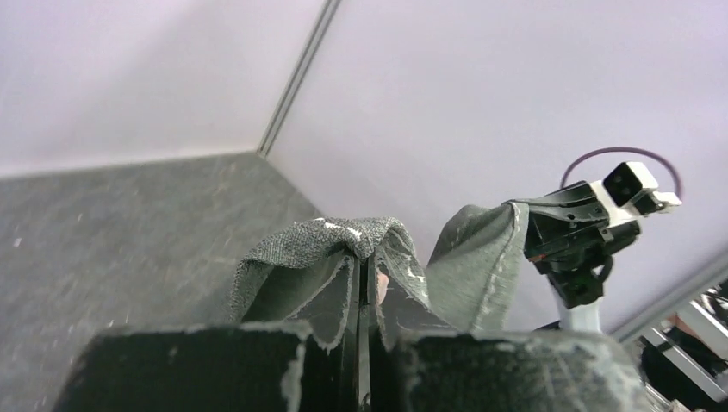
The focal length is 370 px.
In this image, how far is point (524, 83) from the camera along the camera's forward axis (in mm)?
781

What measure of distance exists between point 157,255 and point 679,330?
1.18 m

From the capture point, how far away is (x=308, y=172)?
3.702 ft

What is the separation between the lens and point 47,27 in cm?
59.1

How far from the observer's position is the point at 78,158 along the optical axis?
2.497ft

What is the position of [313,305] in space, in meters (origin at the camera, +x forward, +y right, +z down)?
(0.087, -0.012, 0.023)

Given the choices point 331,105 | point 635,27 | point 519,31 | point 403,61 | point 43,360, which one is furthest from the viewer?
point 331,105

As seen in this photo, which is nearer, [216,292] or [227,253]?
[216,292]

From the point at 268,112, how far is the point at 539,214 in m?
0.89

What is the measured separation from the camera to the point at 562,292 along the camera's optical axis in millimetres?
529

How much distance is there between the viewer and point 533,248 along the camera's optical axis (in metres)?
0.43

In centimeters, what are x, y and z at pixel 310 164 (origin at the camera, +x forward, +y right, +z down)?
(111.7, -15.9, -12.5)

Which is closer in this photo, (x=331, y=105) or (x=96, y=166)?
(x=96, y=166)

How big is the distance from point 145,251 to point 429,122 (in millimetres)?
668

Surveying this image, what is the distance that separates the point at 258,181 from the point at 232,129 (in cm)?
16.3

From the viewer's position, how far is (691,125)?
656 millimetres

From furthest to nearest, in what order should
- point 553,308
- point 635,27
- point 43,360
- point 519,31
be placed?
point 553,308 > point 519,31 > point 635,27 > point 43,360

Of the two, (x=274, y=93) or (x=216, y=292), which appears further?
(x=274, y=93)

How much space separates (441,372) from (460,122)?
0.89m

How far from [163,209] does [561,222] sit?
2.435 ft

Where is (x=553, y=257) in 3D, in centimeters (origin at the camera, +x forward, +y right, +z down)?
(43.6, 22.5, 6.1)

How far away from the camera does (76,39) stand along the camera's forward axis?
62.8 cm

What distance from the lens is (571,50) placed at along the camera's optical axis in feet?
2.38
